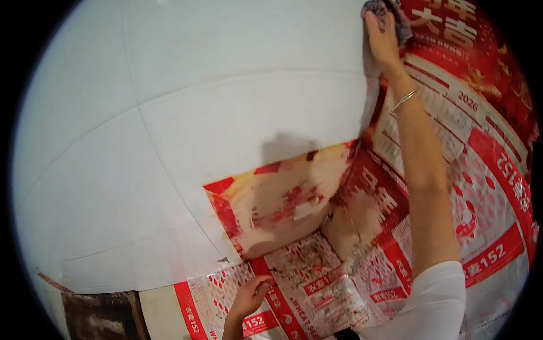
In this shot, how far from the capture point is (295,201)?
1.690ft

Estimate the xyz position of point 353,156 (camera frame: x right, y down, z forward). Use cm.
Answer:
(22.5, -7.1, 48.6)

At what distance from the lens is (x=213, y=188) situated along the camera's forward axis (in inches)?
13.07

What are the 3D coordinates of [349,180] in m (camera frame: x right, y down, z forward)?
(0.236, -0.002, 0.554)

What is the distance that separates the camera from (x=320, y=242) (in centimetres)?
80.8

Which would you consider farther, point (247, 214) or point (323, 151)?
point (247, 214)

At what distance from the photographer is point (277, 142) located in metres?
0.325

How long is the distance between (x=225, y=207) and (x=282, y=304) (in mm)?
533

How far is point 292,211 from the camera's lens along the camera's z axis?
1.817 feet

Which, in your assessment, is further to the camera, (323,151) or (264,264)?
(264,264)

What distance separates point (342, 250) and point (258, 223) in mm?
441

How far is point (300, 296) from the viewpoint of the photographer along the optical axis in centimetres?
63.3

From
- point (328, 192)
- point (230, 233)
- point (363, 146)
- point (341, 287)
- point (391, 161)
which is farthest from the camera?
point (341, 287)

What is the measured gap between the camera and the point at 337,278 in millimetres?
689

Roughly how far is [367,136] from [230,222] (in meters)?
0.434

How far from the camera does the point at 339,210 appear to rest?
65.6cm

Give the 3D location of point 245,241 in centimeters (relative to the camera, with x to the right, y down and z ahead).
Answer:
(-11.6, 21.1, 57.2)

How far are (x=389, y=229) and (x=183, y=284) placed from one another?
87.8 cm

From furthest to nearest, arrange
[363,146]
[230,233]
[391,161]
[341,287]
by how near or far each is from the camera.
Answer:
[341,287] > [230,233] > [363,146] > [391,161]

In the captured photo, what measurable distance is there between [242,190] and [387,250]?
45.3 cm

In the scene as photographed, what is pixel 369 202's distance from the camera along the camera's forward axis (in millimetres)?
478

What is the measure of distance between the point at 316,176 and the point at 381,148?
19.4cm
